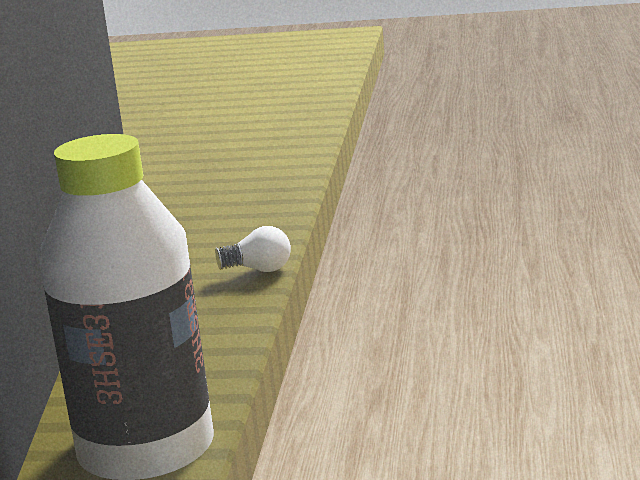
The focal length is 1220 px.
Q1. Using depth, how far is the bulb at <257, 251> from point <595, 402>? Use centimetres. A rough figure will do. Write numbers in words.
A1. one hundred forty-seven centimetres

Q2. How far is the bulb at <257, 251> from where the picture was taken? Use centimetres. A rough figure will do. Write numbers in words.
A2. sixty-one centimetres

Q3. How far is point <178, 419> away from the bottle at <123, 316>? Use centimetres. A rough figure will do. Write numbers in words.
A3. five centimetres

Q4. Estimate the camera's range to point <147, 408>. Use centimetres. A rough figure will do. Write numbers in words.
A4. forty-five centimetres

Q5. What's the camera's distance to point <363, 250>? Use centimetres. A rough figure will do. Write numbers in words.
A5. two hundred sixty-six centimetres

